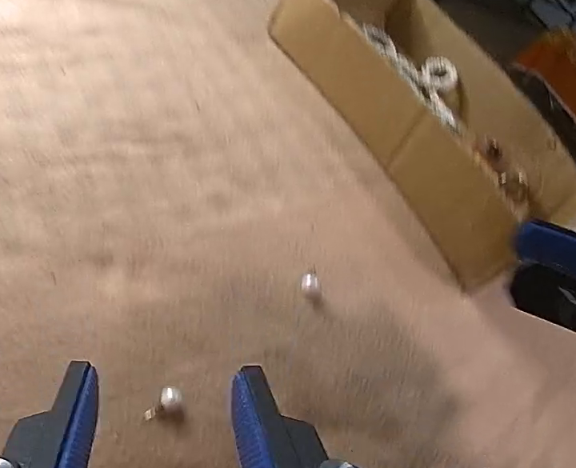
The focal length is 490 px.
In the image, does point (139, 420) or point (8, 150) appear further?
point (8, 150)

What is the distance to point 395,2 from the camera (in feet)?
1.454

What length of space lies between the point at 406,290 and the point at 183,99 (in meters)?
0.172

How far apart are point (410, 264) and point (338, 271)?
0.056 metres

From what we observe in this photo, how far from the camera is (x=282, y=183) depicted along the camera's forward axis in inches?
11.09

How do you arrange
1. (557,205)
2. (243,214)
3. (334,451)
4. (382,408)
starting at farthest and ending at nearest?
(557,205) → (243,214) → (382,408) → (334,451)

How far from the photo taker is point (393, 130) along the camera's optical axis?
31.3 cm

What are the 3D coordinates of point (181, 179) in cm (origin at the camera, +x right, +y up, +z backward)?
(-5.4, 2.8, -24.9)

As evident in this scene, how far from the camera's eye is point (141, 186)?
23.6cm

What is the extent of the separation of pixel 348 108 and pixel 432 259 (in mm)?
116

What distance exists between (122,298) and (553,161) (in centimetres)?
37.2

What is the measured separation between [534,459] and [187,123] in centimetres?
30.1

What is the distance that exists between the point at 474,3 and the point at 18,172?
236.6 cm

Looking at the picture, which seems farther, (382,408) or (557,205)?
(557,205)

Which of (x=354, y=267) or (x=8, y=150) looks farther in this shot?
(x=354, y=267)

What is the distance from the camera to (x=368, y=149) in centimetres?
33.6

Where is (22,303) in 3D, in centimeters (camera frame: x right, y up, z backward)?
(-10.6, -2.8, -17.6)

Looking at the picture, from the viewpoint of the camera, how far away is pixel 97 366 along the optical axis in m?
0.179

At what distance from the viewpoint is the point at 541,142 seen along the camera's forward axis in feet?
1.290

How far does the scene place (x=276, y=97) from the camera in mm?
327

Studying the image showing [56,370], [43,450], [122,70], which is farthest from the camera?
[122,70]

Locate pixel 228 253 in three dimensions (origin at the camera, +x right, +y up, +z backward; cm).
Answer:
(-2.9, -0.9, -23.7)

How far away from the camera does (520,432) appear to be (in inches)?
10.69
